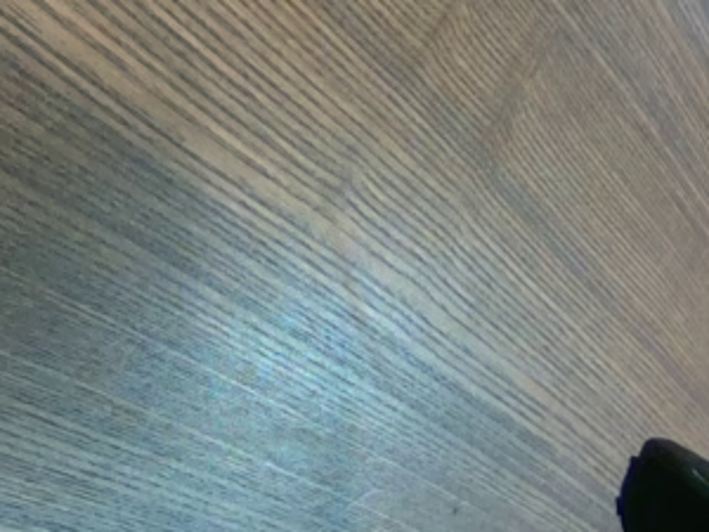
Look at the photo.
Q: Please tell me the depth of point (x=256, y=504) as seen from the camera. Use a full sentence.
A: The depth of point (x=256, y=504) is 20.5 cm.
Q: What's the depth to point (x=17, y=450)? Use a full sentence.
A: From the viewpoint of this photo, point (x=17, y=450) is 15.6 cm away.
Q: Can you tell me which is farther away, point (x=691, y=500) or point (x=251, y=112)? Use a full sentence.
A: Out of point (x=691, y=500) and point (x=251, y=112), the one further from the camera is point (x=251, y=112).
